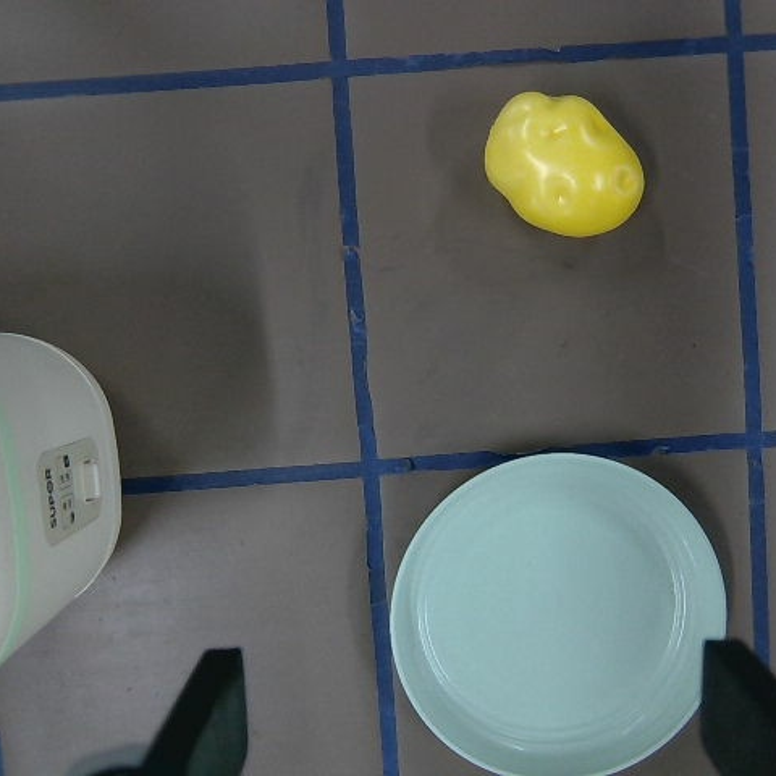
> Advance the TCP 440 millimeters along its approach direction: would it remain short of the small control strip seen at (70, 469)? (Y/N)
N
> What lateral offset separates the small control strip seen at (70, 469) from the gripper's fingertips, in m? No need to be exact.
left: 0.18
